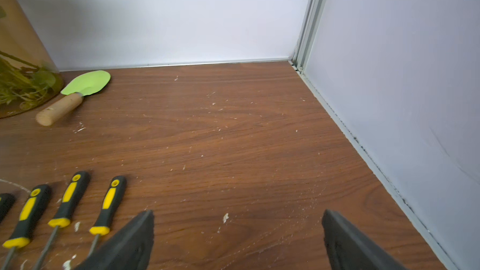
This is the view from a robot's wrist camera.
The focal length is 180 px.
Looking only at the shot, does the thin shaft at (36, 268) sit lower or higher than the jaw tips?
The thin shaft at (36, 268) is lower in the shot.

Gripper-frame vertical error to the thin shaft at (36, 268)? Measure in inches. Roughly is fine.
It's 5 inches down.

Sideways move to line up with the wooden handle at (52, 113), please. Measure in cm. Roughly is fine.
That's 30 centimetres left.

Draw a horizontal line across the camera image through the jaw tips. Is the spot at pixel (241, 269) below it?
Yes.

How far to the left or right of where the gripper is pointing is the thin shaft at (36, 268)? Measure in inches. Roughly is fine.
Approximately 8 inches left.

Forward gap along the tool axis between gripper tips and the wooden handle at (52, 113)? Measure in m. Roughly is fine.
0.20 metres more.

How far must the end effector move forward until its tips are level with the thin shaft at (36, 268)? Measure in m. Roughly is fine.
Something like 0.04 metres.

